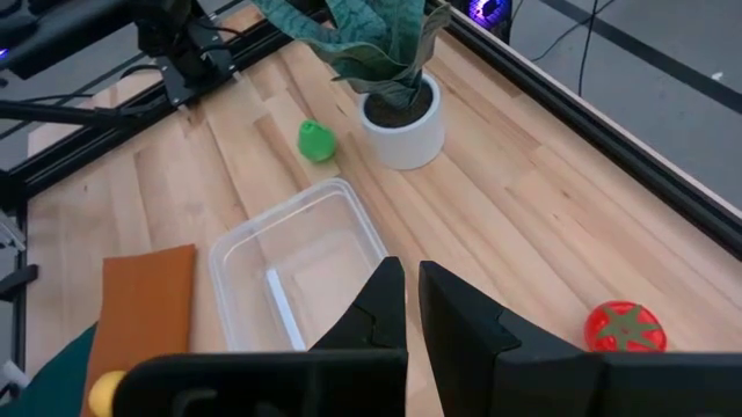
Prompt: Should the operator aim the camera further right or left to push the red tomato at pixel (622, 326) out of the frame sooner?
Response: left

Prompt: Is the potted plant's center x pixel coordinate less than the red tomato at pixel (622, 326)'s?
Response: yes

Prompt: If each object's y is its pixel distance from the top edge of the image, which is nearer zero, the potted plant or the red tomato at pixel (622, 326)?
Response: the potted plant

